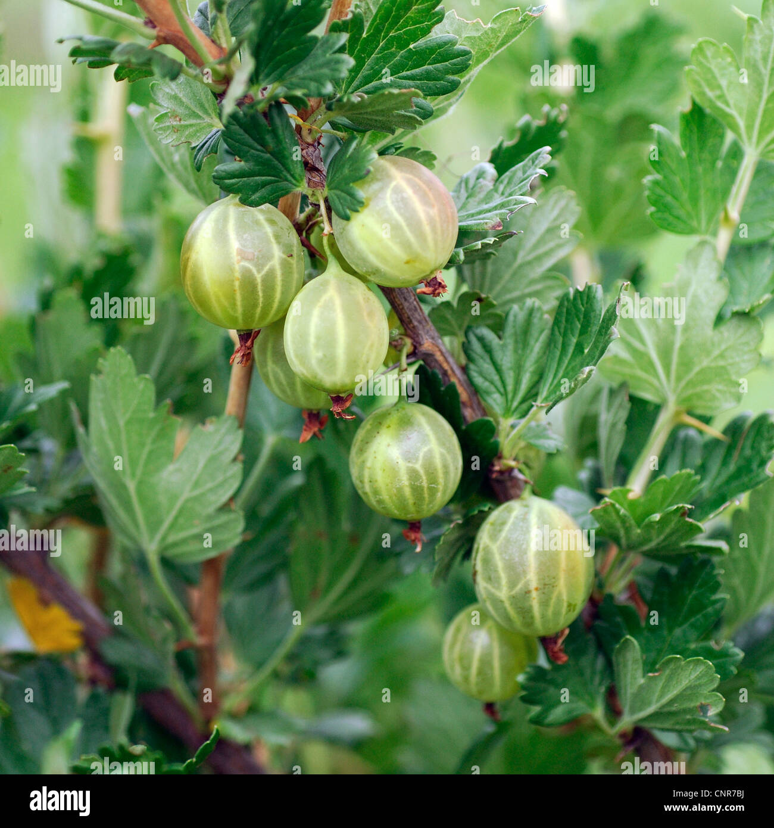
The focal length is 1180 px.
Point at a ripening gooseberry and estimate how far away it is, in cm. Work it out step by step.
Position in the image: (242, 265)
Opposite edges: (230, 195), (253, 329)
Size in the image = √((253 − 230)² + (329 − 195)²) = 136 px
Actual size ≈ 2.2 cm
Depth = focal length × actual size ÷ size in the image = 1180 × 2.2 ÷ 136 = 19.1 cm
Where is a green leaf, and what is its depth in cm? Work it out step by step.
Position in the image: (154, 469)
Opposite edges: (99, 363), (215, 554)
Size in the image = √((215 − 99)² + (554 − 363)²) = 223 px
Actual size ≈ 4.4 cm
Depth = focal length × actual size ÷ size in the image = 1180 × 4.4 ÷ 223 = 23.3 cm
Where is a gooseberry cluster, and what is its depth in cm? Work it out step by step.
Position in the image: (400, 434)
Opposite edges: (271, 206), (536, 649)
Size in the image = √((536 − 271)² + (649 − 206)²) = 516 px
Actual size ≈ 8.4 cm
Depth = focal length × actual size ÷ size in the image = 1180 × 8.4 ÷ 516 = 19.2 cm
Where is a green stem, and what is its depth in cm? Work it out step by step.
Position in the image: (735, 204)
Opposite edges: (718, 258), (752, 152)
Size in the image = √((752 − 718)² + (258 − 152)²) = 111 px
Actual size ≈ 2.2 cm
Depth = focal length × actual size ÷ size in the image = 1180 × 2.2 ÷ 111 = 23.4 cm
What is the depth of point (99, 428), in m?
0.229
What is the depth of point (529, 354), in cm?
20.8
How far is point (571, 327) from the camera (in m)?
0.202
